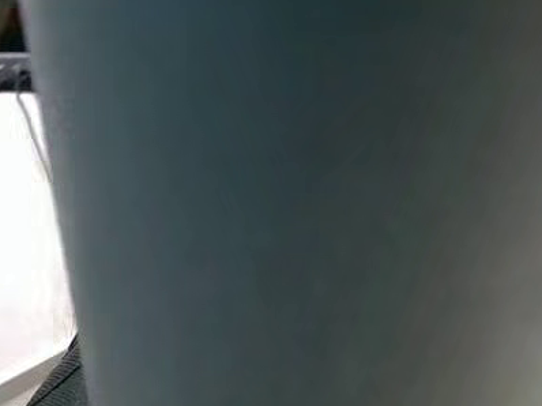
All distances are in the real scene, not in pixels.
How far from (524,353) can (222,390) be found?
2.7 centimetres

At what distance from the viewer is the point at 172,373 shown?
5.0 cm

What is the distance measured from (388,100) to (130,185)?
0.02 m

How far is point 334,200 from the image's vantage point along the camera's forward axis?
0.04 meters

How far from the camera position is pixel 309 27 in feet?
0.13

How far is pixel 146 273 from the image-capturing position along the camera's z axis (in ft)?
0.16

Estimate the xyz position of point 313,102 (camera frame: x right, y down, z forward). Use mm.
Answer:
(3, -7, 40)

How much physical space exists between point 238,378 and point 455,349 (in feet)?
0.06

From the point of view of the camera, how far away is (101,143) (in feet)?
0.15

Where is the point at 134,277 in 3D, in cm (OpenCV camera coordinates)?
(-1.2, 0.7, 4.8)

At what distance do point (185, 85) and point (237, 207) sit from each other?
0.033 feet

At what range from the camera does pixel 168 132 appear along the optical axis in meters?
0.04

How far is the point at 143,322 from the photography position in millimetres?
49

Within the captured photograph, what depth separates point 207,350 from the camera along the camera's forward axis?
4.8 cm

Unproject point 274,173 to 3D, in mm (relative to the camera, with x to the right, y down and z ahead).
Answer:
(0, -2, 42)

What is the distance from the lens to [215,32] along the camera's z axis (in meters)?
0.04

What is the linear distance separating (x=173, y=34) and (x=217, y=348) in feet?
0.09
